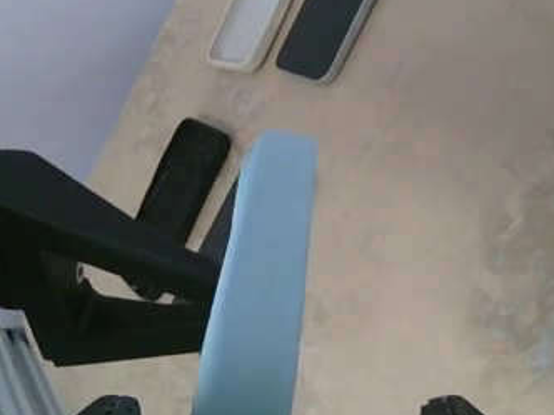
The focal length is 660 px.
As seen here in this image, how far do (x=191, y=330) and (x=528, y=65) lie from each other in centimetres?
25.4

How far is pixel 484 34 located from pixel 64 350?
293 mm

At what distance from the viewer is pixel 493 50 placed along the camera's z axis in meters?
0.362

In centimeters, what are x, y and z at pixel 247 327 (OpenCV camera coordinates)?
(-0.4, 1.6, 8.7)

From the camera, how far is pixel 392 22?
0.429 meters

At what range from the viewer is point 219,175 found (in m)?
0.522

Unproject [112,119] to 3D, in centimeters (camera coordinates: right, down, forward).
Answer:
(-18.8, -10.1, 74.8)

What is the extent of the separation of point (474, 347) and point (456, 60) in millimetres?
167

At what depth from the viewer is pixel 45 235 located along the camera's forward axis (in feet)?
0.513

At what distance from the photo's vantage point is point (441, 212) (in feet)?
1.160

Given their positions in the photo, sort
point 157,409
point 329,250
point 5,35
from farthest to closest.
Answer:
point 5,35, point 157,409, point 329,250

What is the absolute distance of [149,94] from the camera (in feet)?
2.183

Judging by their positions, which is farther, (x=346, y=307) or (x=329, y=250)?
(x=329, y=250)

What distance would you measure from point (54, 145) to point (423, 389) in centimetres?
53.5

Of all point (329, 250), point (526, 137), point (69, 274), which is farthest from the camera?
point (329, 250)

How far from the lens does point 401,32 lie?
1.381 ft

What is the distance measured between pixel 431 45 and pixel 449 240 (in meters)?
0.129

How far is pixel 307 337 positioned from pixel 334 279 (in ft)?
0.128

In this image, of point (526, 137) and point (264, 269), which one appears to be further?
point (526, 137)

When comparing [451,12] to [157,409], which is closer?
[451,12]

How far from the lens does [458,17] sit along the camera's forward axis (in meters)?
0.390

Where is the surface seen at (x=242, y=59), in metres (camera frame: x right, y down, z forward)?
(-0.028, -0.123, 0.540)

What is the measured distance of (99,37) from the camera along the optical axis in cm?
70.8
